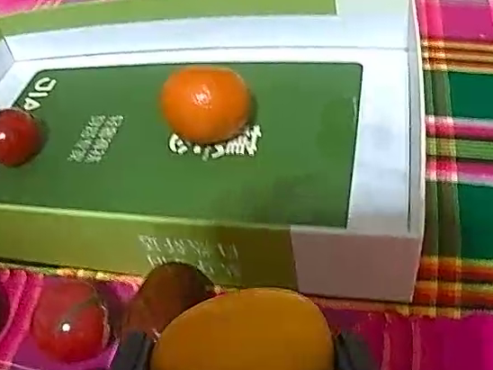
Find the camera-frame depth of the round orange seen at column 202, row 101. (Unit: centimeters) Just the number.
22.0
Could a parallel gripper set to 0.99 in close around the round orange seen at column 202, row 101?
No
